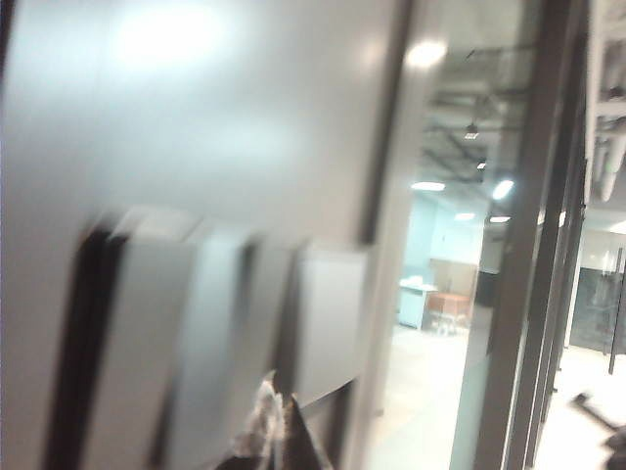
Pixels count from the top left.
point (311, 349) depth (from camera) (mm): 232
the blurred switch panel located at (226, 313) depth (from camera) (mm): 172
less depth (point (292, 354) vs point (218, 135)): point (218, 135)
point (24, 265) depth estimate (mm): 109
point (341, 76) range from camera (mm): 241
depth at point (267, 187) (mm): 199
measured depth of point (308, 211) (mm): 231
